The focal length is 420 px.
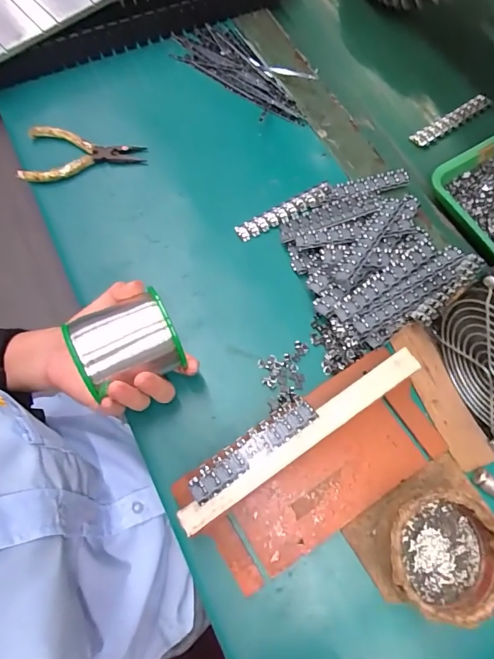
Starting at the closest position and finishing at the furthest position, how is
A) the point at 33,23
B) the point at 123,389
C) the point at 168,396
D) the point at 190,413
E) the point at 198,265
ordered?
1. the point at 123,389
2. the point at 168,396
3. the point at 190,413
4. the point at 198,265
5. the point at 33,23

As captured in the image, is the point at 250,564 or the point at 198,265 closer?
the point at 250,564

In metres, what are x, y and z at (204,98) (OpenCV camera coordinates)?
(-0.051, -0.276, 0.508)

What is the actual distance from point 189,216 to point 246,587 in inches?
13.34

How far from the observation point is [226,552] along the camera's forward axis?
32.5 centimetres

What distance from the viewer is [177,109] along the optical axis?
0.518m

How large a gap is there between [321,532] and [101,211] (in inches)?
14.46

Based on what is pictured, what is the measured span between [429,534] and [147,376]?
24.7cm

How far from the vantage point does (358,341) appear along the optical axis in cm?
38.0

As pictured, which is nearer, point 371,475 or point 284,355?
point 371,475

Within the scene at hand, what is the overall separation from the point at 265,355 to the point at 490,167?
319 mm

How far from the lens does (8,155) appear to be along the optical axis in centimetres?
125.8

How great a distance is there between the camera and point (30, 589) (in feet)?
0.792

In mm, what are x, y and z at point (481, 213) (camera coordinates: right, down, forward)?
(237, -117, 428)

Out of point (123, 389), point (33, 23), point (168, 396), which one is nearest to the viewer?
point (123, 389)

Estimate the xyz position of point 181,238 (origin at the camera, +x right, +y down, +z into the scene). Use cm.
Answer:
(-6.7, -9.3, 43.2)

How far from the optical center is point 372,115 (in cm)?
50.1

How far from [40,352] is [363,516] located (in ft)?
0.983

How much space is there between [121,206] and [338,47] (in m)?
0.325

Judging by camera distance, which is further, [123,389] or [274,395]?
[274,395]

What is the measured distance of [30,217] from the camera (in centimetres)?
132.3

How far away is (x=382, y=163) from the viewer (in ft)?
1.535

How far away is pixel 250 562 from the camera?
12.70 inches
